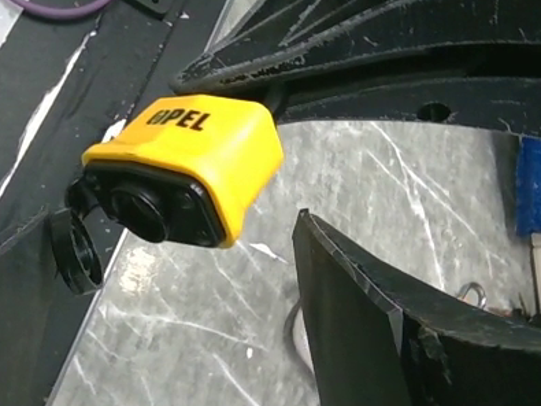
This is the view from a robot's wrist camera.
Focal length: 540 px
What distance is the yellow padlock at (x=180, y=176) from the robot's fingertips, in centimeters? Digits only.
2.1

